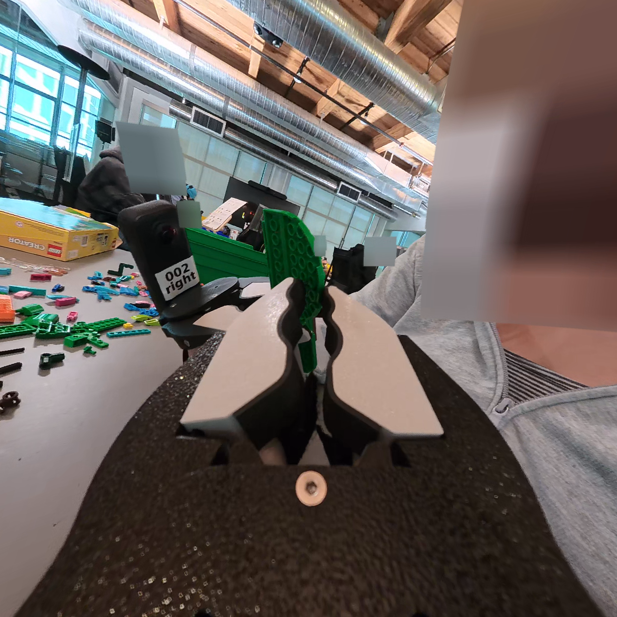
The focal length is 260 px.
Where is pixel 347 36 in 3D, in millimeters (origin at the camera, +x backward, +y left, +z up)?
(-2191, -333, 2302)

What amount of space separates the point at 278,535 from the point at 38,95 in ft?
21.304

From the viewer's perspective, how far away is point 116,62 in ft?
14.877

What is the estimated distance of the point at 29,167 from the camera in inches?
144.27

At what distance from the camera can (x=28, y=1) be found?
2909 mm

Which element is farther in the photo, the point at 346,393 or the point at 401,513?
the point at 346,393

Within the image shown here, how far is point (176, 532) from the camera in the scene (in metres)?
0.044

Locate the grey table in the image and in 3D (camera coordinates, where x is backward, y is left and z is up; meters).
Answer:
(83, 417), at (-0.190, 0.165, -0.080)

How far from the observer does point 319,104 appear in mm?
4388

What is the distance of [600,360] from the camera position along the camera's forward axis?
0.619 ft

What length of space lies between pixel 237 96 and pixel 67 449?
17.390 feet

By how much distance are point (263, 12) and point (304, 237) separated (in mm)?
3156

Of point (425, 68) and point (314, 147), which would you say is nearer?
point (425, 68)

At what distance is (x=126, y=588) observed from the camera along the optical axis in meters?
0.038

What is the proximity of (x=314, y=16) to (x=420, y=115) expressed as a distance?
137.3 centimetres

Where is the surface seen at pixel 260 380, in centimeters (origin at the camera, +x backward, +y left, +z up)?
(-7.5, 1.4, -2.1)

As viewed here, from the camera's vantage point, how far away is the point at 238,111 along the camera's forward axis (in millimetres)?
4464

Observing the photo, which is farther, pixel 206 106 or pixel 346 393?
pixel 206 106
